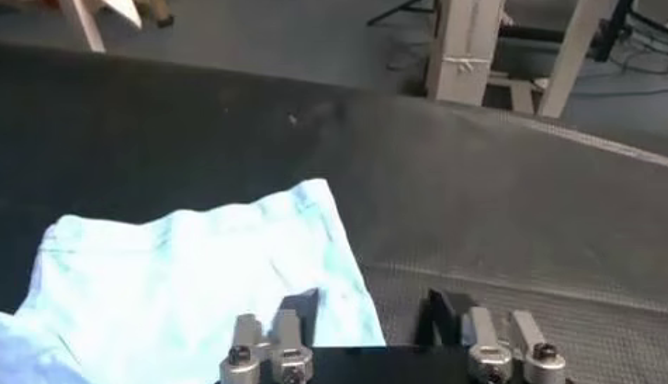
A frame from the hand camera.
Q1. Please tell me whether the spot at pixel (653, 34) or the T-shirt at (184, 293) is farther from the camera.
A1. spot at pixel (653, 34)

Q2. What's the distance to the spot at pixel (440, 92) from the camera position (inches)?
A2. 44

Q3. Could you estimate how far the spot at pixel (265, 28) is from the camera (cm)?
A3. 211

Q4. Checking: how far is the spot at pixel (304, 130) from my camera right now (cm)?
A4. 32

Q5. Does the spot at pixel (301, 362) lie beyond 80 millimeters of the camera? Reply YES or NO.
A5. YES.

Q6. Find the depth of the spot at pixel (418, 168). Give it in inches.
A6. 12

